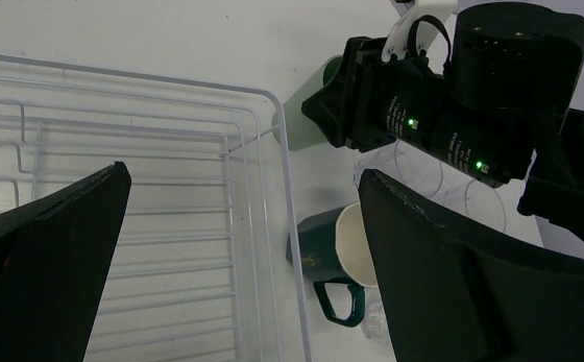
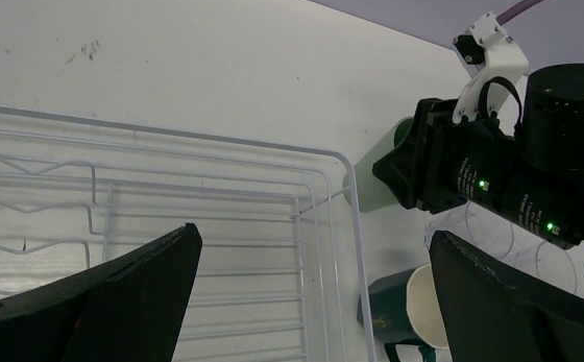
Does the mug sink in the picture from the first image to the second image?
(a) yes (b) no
a
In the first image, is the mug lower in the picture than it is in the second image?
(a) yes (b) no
b
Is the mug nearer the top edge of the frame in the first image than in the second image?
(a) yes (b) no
a
